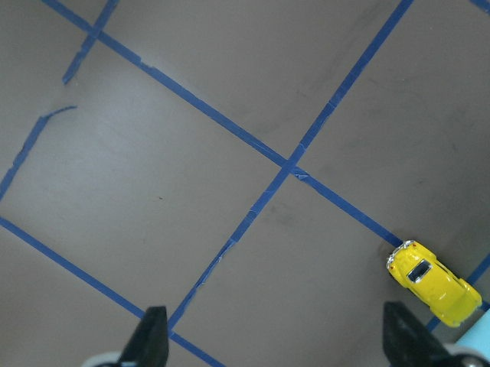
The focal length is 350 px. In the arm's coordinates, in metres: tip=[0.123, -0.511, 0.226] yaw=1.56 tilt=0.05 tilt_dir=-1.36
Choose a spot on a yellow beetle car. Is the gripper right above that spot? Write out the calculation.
Yellow beetle car: pixel (416, 267)
Going straight down, the gripper lands at: (268, 214)
Offset right in the image ≈ 0.150 m
Offset up in the image ≈ -0.050 m
Image right, in the arm's axes = (cos(yaw), sin(yaw)) = (cos(1.56), sin(1.56)) = (0.011, 1.000)
Image up, in the arm's axes = (-sin(yaw), cos(yaw)) = (-1.000, 0.011)
Move = offset right * image right + offset up * image up = 0.150 * (0.011, 1.000) + (-0.050) * (-1.000, 0.011) = (0.052, 0.149) m
New position = tip + move = (0.123, -0.511) + (0.052, 0.149) = (0.175, -0.362) m
Length of the move = sqrt(0.052^2 + 0.149^2) = 0.158 m
Lined up (within 0.02 m)? 0.158 >= 0.02, so no
